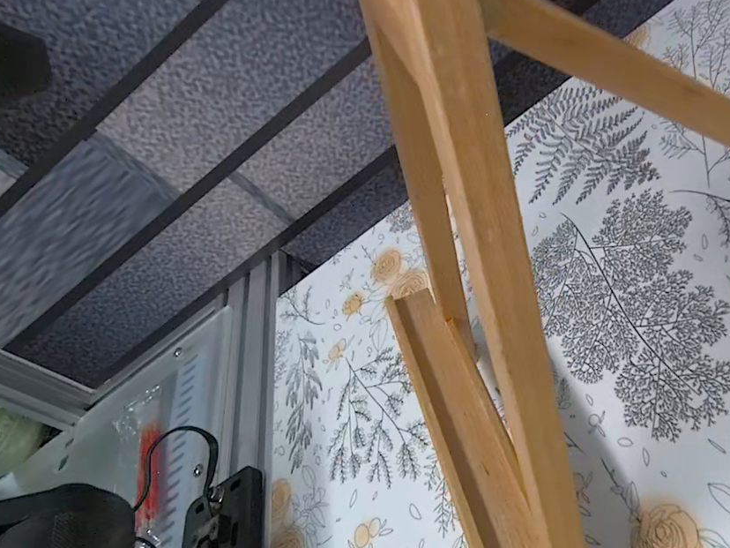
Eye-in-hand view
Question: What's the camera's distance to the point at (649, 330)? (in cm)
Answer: 28.8 centimeters.

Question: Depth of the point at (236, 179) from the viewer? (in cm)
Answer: 54.9 centimeters.

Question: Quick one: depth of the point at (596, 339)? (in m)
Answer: 0.308 meters.

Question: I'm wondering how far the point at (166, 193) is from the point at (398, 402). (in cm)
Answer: 29.1 centimeters.

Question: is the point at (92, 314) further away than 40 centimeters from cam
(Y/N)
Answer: Y.

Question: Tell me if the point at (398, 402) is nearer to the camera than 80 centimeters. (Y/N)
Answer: Y.

